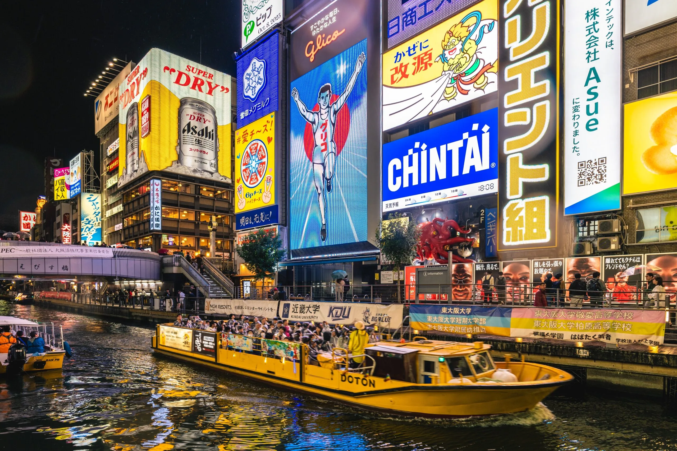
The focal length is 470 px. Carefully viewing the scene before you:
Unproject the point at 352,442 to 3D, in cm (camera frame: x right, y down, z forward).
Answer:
(37, 575, 1234)

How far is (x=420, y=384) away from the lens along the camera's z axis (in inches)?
526

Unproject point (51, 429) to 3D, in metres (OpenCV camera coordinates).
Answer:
(-8.32, 5.94, 13.49)

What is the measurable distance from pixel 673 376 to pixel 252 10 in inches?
2536

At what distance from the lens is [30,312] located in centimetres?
6353

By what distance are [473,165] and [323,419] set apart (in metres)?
24.4

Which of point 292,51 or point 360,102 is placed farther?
point 292,51

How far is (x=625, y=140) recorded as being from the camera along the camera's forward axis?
25.0 meters

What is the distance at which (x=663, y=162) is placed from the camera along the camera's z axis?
23734 millimetres

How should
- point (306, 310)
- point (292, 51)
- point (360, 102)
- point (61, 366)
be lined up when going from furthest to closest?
point (292, 51) → point (360, 102) → point (306, 310) → point (61, 366)

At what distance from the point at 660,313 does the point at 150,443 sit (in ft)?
52.6

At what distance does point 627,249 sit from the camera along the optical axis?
25000mm

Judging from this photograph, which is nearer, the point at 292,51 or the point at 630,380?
the point at 630,380

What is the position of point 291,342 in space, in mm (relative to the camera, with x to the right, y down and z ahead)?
(-1777, 4440, 17703)

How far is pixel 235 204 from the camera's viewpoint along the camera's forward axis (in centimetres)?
6194

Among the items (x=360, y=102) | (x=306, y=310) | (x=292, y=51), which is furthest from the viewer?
(x=292, y=51)

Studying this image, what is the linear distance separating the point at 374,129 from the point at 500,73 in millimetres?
13639

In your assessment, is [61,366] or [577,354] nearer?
[577,354]

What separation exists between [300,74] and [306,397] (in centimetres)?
4422

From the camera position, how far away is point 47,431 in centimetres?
1329

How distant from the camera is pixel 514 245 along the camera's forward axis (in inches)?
1181

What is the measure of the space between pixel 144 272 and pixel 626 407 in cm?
5211

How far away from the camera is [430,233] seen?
36.1 metres
